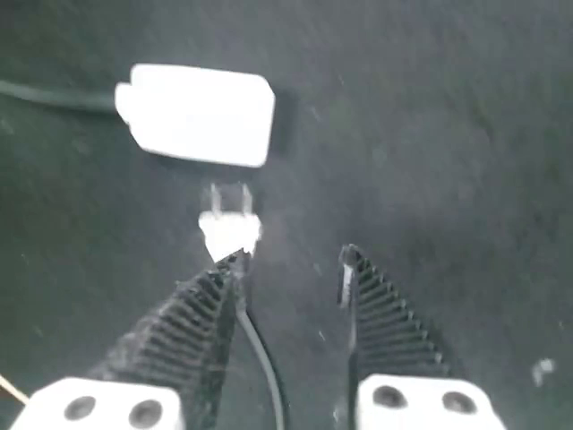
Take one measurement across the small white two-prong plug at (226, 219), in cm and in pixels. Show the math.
Physical size ≈ 2.5 cm
Edges: (199, 225), (255, 214)
Apparent size = √((255 - 199)² + (225 - 214)²) = 57 px
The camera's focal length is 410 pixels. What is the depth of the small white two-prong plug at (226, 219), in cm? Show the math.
Distance = focal length × physical size / apparent size = 410 × 2.5 / 57 = 18.0 cm
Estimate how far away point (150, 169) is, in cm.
17.0
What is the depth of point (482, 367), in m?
0.199
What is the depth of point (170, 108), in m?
0.146
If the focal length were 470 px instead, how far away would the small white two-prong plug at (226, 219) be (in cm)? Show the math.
Distance = focal length × physical size / apparent size = 470 × 2.5 / 57 = 20.6 cm
